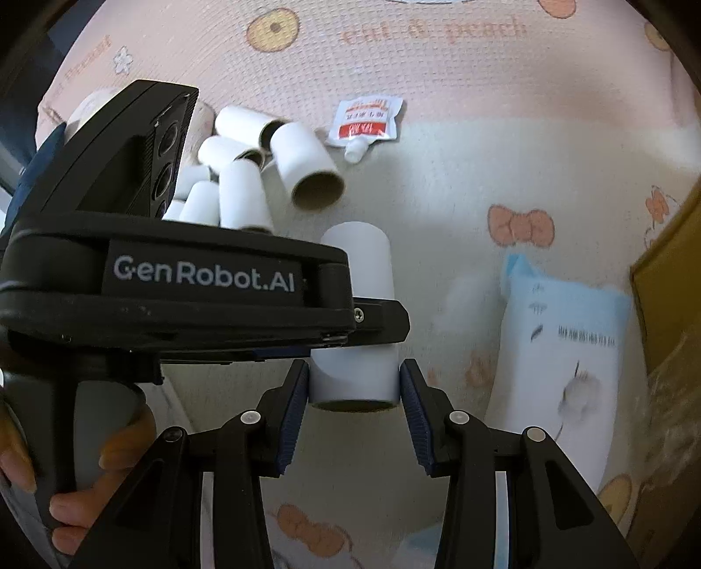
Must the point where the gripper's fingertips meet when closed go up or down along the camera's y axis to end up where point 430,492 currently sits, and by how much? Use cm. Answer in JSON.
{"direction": "down", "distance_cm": 6.8}

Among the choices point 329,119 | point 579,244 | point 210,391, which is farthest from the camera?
point 329,119

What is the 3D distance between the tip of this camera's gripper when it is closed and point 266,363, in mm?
67

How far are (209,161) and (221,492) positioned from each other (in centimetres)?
29.3

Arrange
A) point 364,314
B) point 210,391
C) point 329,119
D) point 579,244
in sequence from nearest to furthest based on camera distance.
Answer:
1. point 364,314
2. point 579,244
3. point 210,391
4. point 329,119

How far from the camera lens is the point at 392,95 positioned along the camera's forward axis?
8.39 inches

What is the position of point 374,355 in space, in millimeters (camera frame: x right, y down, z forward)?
(8, 25, 105)

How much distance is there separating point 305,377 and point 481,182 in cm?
16.8

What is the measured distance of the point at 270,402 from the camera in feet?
0.284

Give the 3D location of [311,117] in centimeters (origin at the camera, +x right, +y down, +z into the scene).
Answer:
(-4.3, -18.5, 23.8)

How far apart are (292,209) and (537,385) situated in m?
0.198

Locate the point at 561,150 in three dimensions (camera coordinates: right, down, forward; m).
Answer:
(0.175, -0.120, 0.152)

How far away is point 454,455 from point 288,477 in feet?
0.379

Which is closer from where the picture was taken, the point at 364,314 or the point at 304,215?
the point at 364,314

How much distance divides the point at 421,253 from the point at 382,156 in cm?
9.5

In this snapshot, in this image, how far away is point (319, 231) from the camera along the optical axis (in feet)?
0.610

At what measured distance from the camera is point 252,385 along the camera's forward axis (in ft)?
0.528

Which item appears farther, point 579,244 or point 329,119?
point 329,119

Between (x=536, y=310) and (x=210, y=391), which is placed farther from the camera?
(x=210, y=391)

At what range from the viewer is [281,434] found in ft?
0.237

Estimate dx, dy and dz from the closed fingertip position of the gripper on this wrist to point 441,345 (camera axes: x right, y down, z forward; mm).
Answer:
(46, -8, 8)

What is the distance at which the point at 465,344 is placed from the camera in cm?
13.3

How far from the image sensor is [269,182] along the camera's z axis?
0.226m

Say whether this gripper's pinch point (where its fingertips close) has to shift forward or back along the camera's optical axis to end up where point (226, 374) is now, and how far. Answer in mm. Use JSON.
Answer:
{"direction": "forward", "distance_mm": 40}

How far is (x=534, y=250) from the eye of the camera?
0.138 metres

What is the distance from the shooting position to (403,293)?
15.4 centimetres

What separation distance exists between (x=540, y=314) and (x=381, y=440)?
10.1 cm
